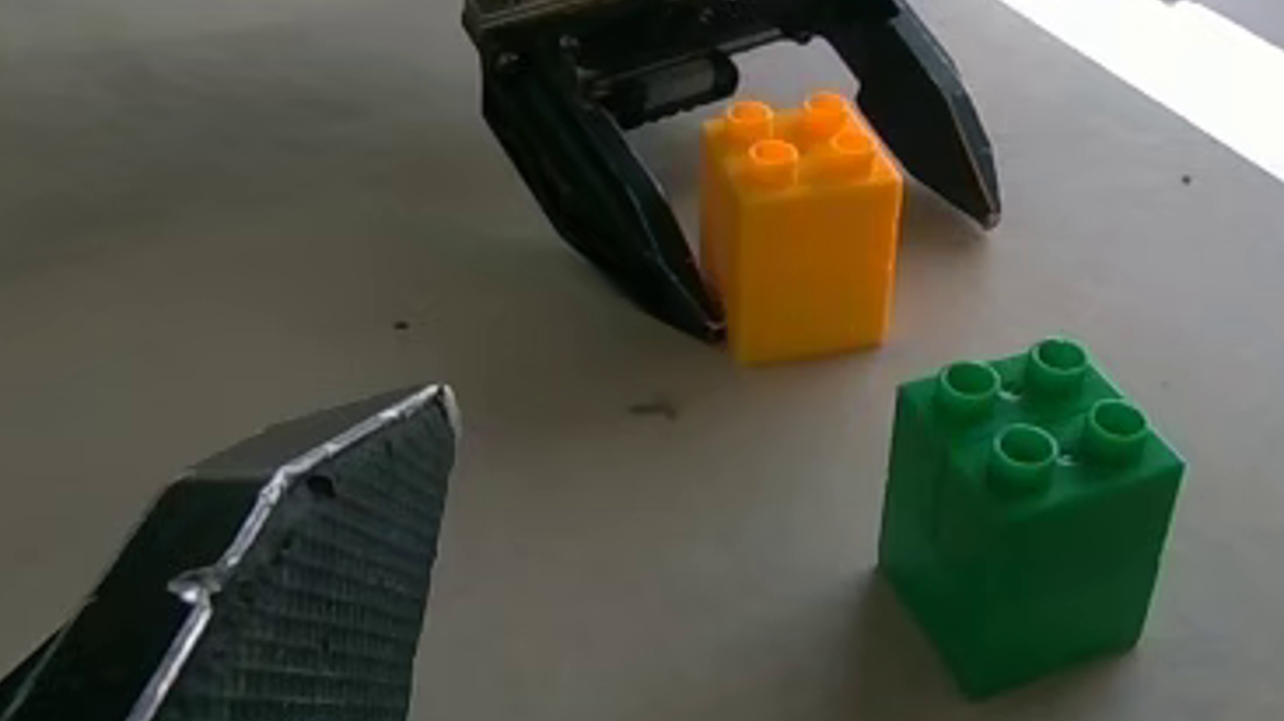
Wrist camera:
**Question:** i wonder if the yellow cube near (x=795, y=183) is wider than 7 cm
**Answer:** No.

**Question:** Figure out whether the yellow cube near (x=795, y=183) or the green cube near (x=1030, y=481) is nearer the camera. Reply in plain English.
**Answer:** The green cube is in front.

